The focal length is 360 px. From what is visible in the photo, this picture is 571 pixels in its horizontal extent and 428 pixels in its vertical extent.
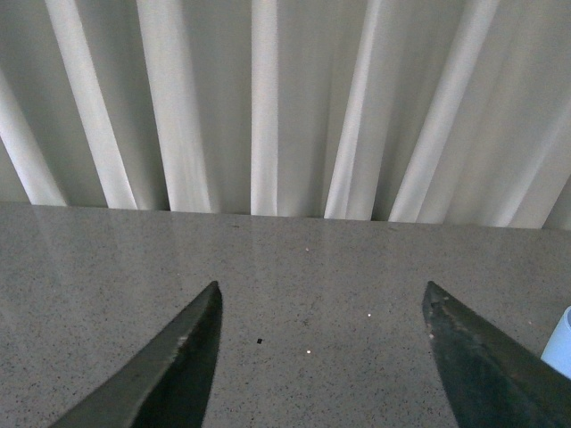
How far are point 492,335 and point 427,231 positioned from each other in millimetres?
598

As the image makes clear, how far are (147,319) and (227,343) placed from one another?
111 millimetres

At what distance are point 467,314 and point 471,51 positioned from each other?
49.5cm

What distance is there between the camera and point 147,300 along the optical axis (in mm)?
473

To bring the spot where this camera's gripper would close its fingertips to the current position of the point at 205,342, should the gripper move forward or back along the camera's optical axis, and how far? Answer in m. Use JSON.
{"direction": "back", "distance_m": 0.018}

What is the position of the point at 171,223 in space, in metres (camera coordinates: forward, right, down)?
(0.641, -0.204, 0.007)

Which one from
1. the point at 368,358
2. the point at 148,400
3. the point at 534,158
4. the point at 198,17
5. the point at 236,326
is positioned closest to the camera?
the point at 148,400

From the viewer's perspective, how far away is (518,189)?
608 millimetres

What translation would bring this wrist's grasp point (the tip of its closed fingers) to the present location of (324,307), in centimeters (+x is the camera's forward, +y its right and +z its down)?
(36.9, 4.3, 9.5)

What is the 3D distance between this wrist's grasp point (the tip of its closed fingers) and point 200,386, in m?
0.039

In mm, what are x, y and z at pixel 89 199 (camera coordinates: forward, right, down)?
(715, -395, -40)

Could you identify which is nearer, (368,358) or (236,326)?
(368,358)

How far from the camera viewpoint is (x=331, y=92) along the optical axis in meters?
0.562

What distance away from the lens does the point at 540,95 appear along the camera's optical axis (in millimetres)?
533

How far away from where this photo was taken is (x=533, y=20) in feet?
1.569

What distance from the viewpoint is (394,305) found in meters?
0.477

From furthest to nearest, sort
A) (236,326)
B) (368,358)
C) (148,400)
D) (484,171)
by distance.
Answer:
(484,171), (236,326), (368,358), (148,400)

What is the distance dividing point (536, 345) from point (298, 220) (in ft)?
1.282

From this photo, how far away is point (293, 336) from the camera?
0.428m

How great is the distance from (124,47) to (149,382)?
59.1 cm

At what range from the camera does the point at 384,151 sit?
591 mm

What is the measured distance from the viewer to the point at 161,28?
475 millimetres

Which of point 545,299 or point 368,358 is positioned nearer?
point 368,358

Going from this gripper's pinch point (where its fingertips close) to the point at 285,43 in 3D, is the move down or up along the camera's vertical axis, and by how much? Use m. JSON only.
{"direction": "up", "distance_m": 0.262}

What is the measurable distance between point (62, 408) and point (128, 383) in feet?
1.234

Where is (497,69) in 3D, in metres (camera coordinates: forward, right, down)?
(0.503, 0.303, -0.214)

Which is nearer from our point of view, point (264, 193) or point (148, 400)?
point (148, 400)
